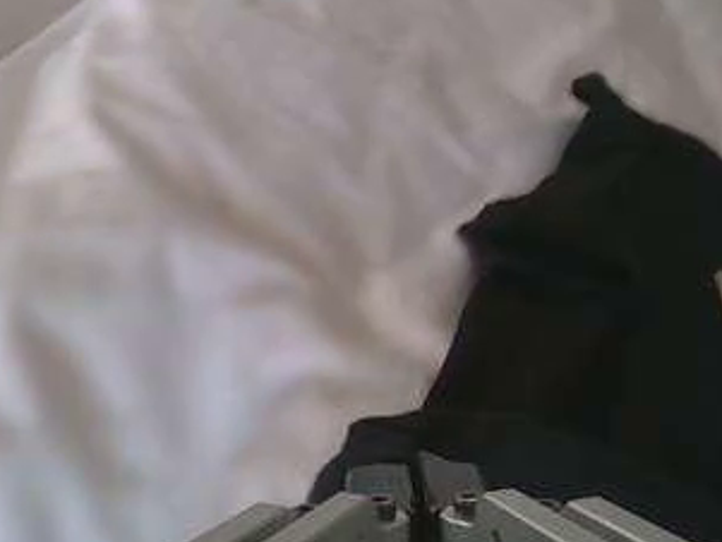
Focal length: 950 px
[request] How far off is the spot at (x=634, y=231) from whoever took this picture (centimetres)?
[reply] 55.7 centimetres
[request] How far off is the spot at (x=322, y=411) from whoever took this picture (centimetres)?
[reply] 37.2 centimetres
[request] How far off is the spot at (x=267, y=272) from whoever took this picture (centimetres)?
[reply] 42.6 centimetres
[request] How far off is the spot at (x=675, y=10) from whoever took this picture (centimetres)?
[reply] 109.3 centimetres
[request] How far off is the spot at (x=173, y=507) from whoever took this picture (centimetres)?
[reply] 32.1 centimetres
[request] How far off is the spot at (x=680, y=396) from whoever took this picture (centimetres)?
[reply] 45.4 centimetres
